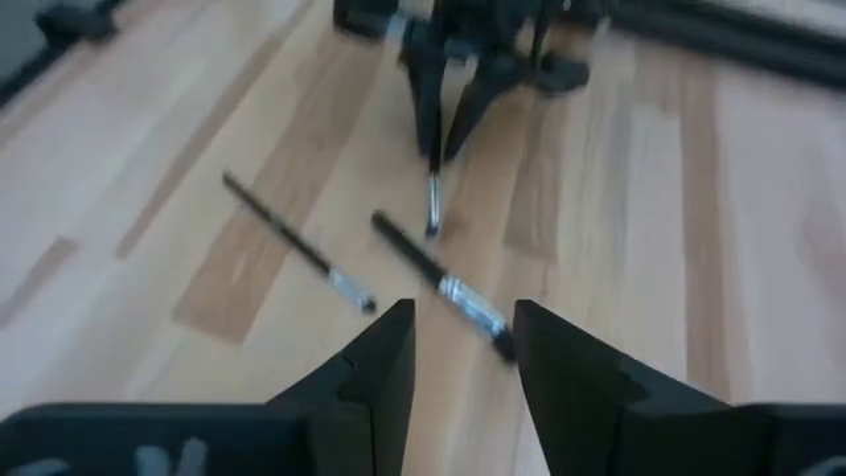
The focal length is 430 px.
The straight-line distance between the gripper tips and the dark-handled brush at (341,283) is 171 mm.
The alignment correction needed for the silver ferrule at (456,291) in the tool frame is 10 mm to the right and 69 mm down.
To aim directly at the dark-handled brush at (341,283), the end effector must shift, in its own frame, down.
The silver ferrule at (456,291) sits 161 mm from the gripper's fingertips.
